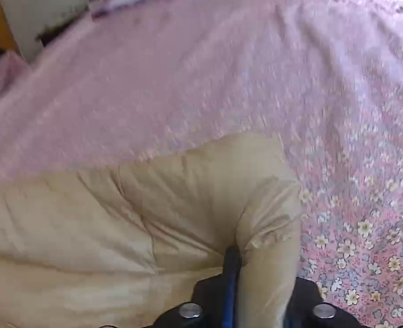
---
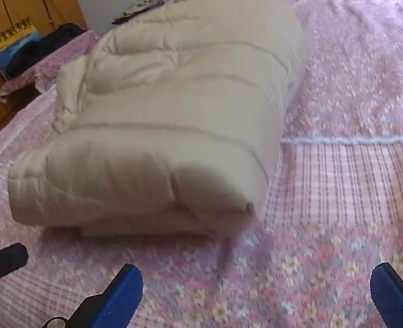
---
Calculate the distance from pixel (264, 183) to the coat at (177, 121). approximately 5.6 cm
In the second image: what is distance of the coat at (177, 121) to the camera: approximately 14.5 cm
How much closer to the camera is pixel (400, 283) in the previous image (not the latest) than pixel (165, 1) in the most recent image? 162.2 cm
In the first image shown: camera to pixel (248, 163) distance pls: approximately 12.7 cm
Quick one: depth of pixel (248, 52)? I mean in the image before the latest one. approximately 39.5 cm
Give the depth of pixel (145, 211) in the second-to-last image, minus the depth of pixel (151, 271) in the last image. -3.7 cm
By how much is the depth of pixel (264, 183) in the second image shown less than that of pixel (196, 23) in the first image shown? 44.9 cm
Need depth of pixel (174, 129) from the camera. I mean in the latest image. approximately 14.2 cm
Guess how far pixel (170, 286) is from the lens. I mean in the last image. approximately 16.2 cm
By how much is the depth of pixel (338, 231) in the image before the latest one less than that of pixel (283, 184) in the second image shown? 4.0 cm
